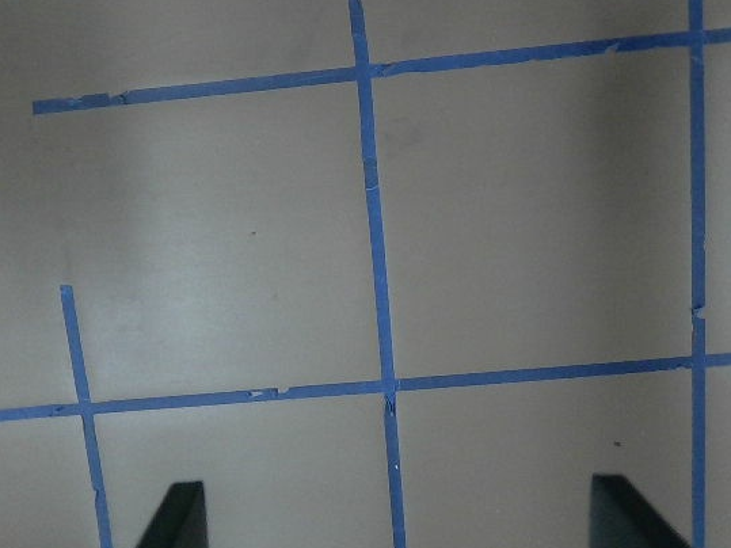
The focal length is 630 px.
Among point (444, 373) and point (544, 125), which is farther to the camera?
point (444, 373)

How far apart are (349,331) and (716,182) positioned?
29.5 centimetres

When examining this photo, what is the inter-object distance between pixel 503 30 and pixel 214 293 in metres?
0.291

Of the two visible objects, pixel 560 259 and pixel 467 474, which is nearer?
pixel 560 259

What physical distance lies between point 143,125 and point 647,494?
1.606ft

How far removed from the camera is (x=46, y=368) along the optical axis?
1.643 ft

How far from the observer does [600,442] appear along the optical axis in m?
0.507

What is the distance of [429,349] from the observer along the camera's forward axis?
495mm

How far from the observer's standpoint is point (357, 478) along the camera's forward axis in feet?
1.688

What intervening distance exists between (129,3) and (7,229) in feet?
0.647

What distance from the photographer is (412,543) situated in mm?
524

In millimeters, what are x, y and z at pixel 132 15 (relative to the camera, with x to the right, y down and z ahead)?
(-171, -189, 454)

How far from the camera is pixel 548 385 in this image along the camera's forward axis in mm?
499

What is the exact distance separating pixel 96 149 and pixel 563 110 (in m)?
0.349

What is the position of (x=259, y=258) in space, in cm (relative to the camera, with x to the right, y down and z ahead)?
(-8.2, -1.2, 48.4)

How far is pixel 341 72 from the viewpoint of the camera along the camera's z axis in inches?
18.10

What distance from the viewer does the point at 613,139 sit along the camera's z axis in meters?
0.466

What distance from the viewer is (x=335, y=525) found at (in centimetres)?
52.2

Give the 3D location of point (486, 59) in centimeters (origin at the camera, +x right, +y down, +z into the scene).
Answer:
(8.7, -15.6, 45.7)

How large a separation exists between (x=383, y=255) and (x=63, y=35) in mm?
288
